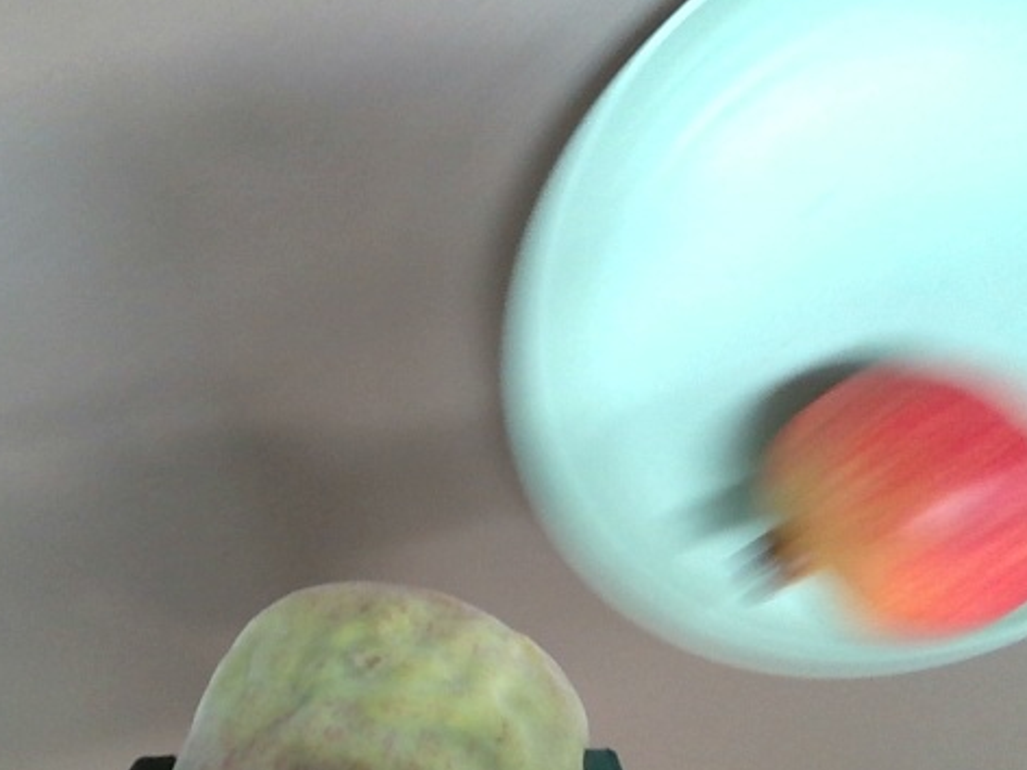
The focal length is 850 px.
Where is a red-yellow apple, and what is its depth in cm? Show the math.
Position in the image: (914, 505)
Endpoints: (858, 618), (981, 390)
Apparent size = √((981 - 858)² + (618 - 390)²) = 259 px
Actual size ≈ 7.0 cm
Distance from the camera = focal length × actual size / apparent size = 850 × 7.0 / 259 = 23.0 cm
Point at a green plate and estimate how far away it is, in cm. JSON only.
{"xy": [686, 277], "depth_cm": 25.5}
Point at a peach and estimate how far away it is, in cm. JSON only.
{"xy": [375, 758], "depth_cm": 13.1}
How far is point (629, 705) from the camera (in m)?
0.33
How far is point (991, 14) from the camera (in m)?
0.22
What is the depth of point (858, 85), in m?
0.23
